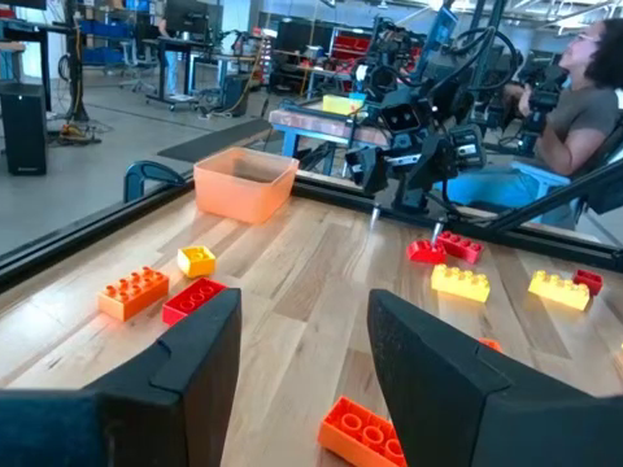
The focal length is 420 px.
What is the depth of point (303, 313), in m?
0.434
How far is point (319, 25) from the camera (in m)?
4.642
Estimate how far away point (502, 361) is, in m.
0.069
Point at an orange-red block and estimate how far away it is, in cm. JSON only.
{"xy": [129, 296], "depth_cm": 38.3}
